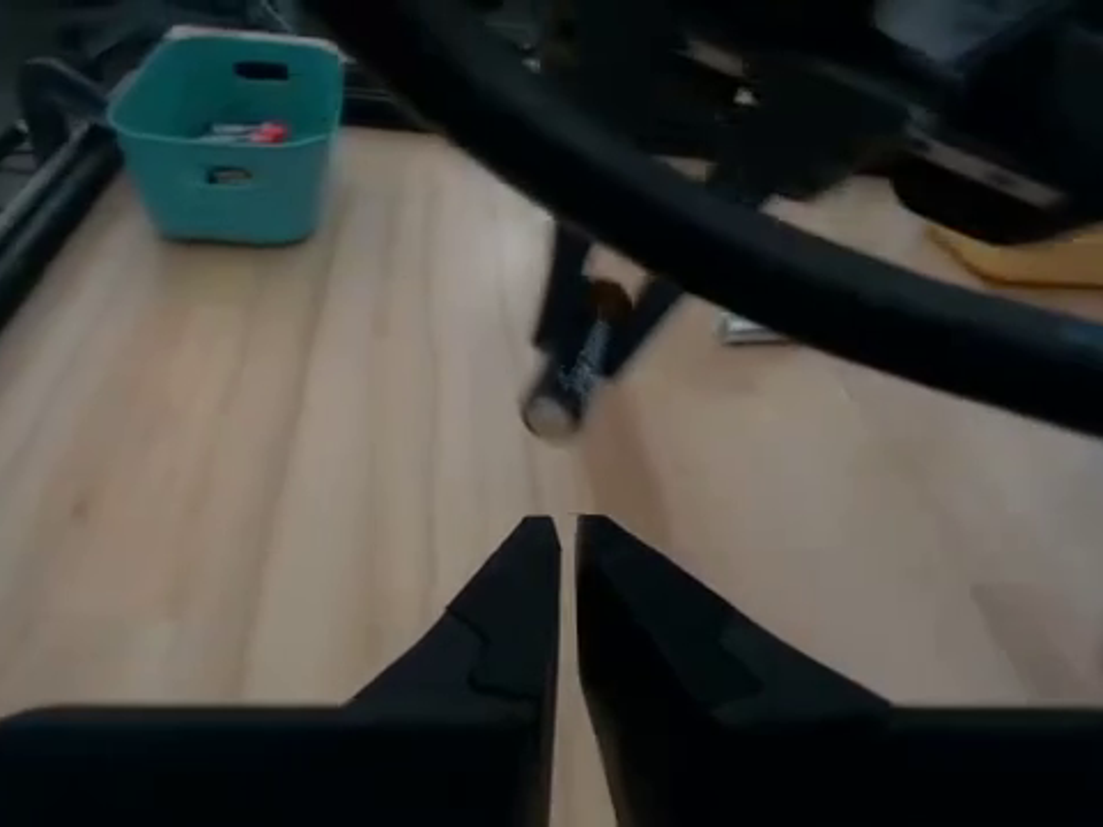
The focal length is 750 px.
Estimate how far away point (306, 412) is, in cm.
30.5
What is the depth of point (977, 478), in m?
0.322
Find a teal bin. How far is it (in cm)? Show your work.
Pixel: (237, 194)
Edge pixels: (114, 131), (333, 142)
Apparent size = √((333 - 114)² + (142 - 131)²) = 219 px
Physical size ≈ 9.9 cm
Depth = focal length · physical size / apparent size = 750 · 9.9 / 219 = 33.9 cm
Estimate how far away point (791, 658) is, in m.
0.064
